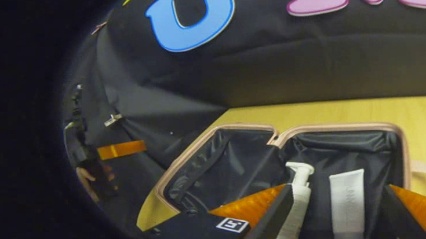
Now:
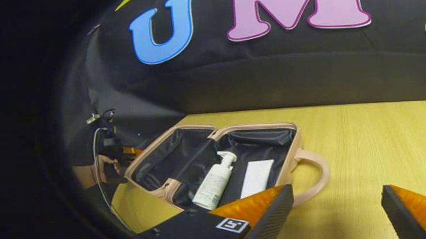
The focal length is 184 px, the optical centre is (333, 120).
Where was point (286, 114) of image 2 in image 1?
[359, 108]
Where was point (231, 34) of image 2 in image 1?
[293, 7]
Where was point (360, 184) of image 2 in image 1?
out of view
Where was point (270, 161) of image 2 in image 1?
[360, 173]
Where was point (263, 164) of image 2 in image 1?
[351, 177]
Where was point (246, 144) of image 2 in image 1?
[319, 149]
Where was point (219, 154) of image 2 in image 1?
[289, 166]
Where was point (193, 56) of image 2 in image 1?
[238, 37]
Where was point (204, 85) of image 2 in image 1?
[254, 72]
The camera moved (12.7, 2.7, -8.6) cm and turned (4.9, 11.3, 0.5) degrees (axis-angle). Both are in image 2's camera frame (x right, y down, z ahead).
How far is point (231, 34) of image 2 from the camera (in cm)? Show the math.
Same point in image 1: (293, 7)
Lens distortion: too large to triangulate
Depth ≈ 39.1 cm
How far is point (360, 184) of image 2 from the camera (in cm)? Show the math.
Same point in image 1: out of view, so can't triangulate
Depth ≈ 31.4 cm
